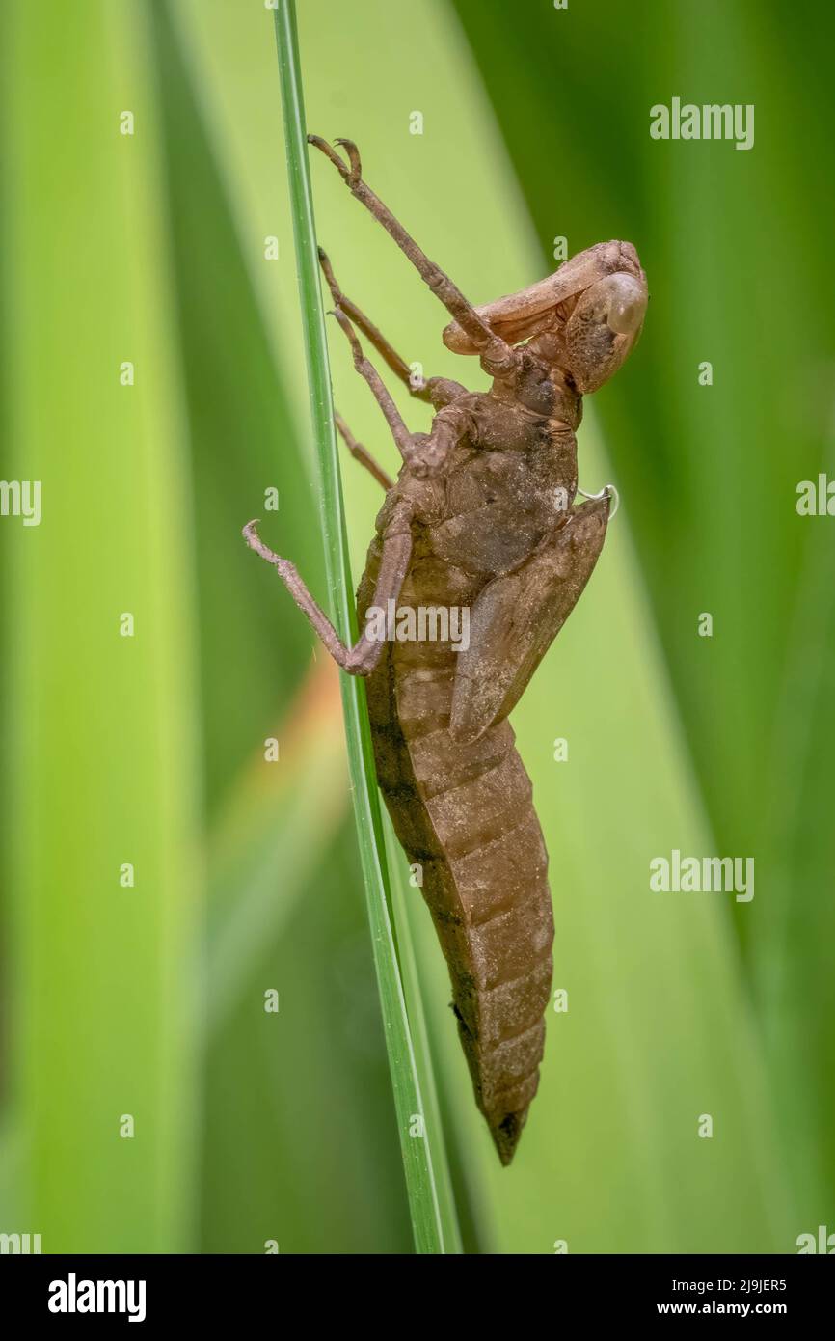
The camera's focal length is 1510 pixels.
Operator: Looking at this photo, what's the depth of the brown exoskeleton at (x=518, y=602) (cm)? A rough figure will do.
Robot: around 7 cm
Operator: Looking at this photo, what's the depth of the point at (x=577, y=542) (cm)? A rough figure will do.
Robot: around 7 cm
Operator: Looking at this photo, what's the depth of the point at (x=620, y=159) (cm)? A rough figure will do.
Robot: around 8 cm
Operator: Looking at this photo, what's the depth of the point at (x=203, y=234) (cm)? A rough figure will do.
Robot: around 7 cm
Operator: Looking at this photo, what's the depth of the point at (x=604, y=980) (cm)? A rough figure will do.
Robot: around 7 cm
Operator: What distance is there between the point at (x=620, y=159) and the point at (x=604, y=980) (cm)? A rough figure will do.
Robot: around 4 cm
